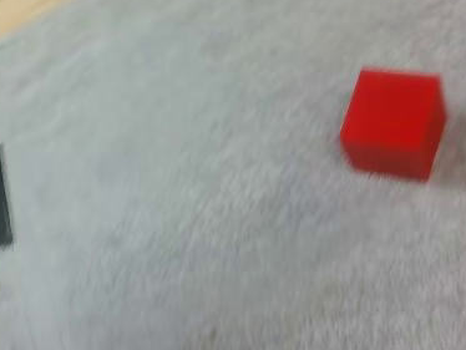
Looking at the picture, what's the actual width of the sharp-edged red cube? Reply in plain English. Around 2.0 inches across.
camera to the sharp-edged red cube distance pls
Reply in plain English. The sharp-edged red cube sits about 14.1 inches away.
